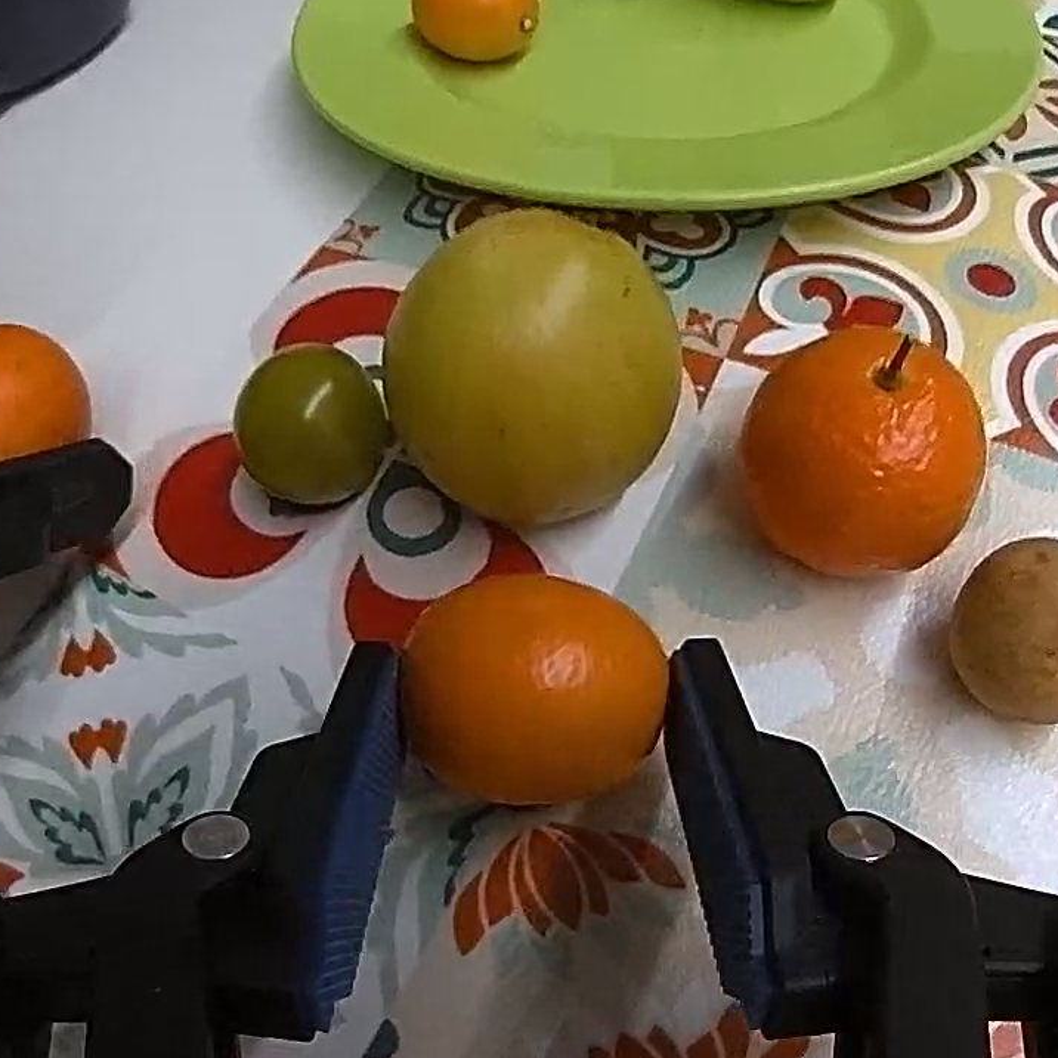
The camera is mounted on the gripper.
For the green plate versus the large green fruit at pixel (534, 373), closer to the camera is the large green fruit.
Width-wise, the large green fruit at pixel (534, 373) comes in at 1.9 inches.
